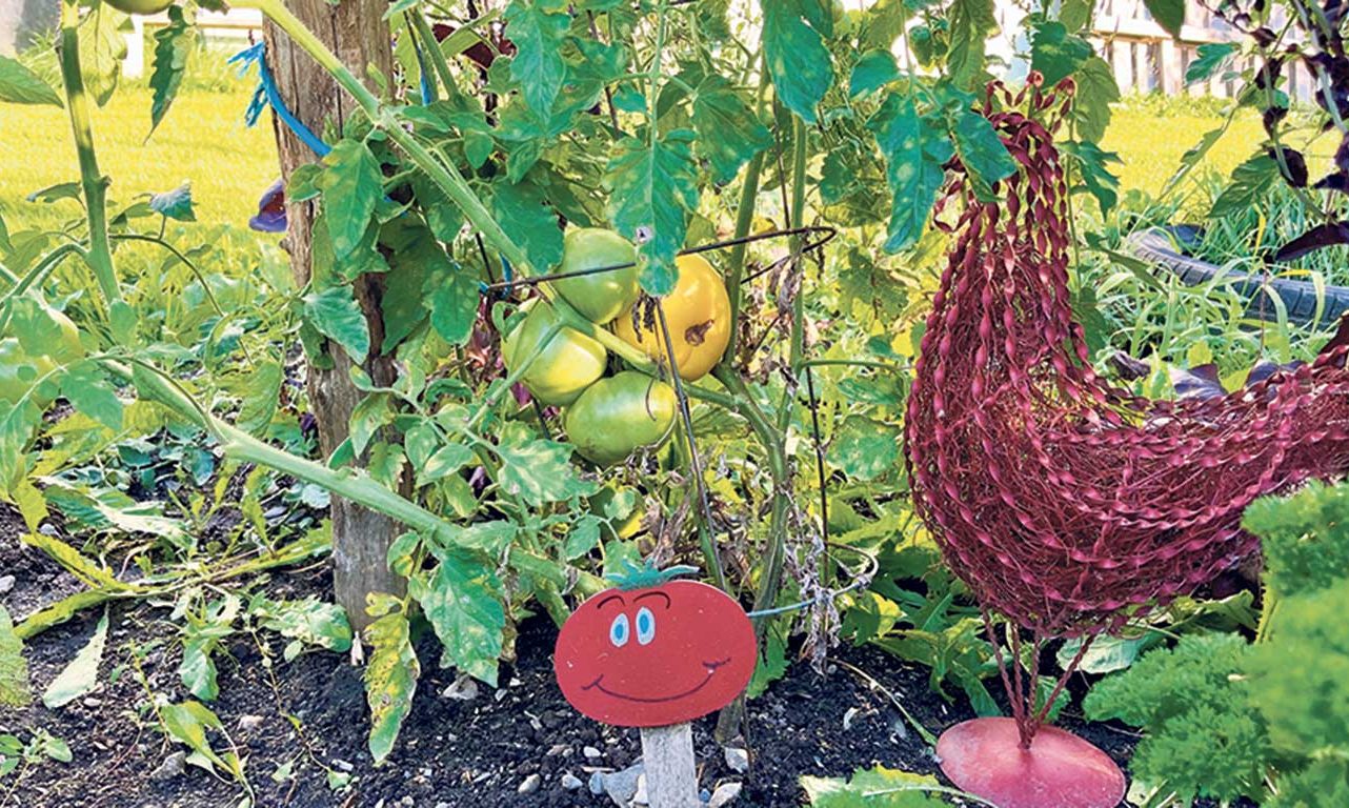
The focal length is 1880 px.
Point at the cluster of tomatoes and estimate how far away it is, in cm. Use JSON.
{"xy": [586, 360], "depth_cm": 116.5}
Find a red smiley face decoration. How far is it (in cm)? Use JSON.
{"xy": [656, 653], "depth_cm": 107.4}
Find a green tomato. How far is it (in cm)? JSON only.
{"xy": [621, 417], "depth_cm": 115.8}
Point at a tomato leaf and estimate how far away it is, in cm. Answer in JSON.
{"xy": [653, 201], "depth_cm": 104.3}
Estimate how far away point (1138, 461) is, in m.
1.149
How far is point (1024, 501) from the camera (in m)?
1.162
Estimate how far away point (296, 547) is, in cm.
161.0
